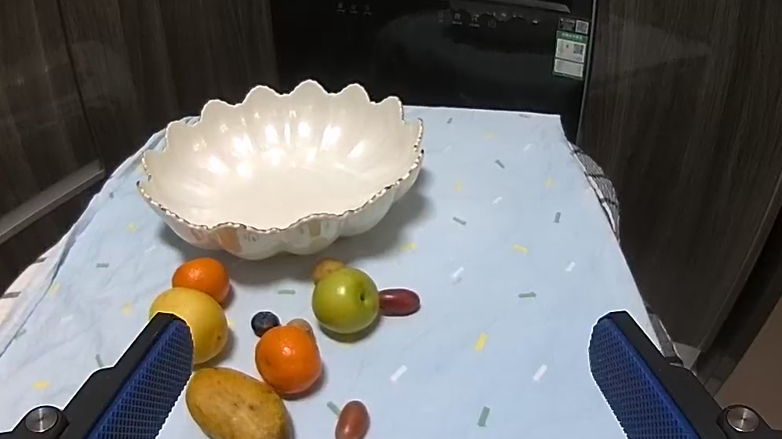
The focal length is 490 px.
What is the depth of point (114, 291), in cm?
37.1
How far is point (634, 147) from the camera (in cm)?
62.5
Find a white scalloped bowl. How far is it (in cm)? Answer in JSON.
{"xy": [282, 176], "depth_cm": 52.1}
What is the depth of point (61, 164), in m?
0.62
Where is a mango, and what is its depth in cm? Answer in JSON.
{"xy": [239, 415], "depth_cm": 24.7}
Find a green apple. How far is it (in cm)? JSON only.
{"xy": [347, 302], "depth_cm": 32.0}
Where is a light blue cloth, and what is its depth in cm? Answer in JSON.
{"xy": [502, 419], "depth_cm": 26.8}
